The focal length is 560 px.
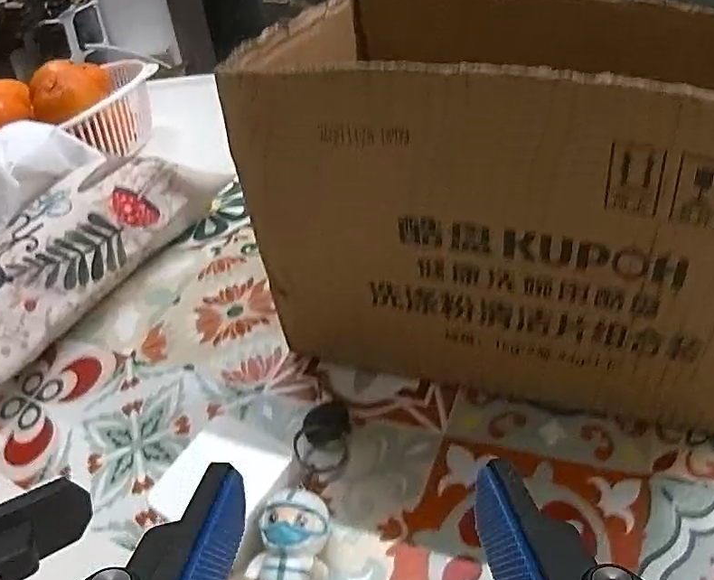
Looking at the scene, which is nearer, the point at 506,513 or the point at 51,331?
the point at 506,513

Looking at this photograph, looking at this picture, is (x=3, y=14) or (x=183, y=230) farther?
(x=3, y=14)

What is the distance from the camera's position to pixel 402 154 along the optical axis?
177mm

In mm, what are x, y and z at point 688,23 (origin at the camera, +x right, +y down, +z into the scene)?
(165, -137, 221)

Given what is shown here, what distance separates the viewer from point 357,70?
0.536 feet

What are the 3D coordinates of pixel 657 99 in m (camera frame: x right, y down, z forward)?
(0.082, -0.054, 0.131)

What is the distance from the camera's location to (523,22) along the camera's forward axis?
25.8 centimetres

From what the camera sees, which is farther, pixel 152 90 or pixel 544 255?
pixel 152 90

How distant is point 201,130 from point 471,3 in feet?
1.225

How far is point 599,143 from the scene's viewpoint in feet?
0.483

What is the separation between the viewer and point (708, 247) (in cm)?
15.2

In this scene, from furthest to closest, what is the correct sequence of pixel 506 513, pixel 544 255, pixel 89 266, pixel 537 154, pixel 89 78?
pixel 89 78 > pixel 89 266 > pixel 544 255 > pixel 537 154 > pixel 506 513

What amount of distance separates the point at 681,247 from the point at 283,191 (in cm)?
14.3

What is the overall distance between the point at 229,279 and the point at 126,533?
174 millimetres

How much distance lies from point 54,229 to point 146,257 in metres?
0.076

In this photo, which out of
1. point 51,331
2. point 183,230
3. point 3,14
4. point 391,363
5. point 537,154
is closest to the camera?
point 537,154

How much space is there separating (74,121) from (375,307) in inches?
14.79

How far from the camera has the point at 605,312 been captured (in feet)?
0.608

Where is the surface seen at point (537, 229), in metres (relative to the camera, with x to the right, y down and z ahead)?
(0.059, -0.020, 0.175)

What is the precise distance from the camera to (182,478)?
0.206 m

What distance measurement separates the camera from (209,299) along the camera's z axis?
0.329 metres

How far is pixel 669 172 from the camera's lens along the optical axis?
0.467 feet

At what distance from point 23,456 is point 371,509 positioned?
190 mm
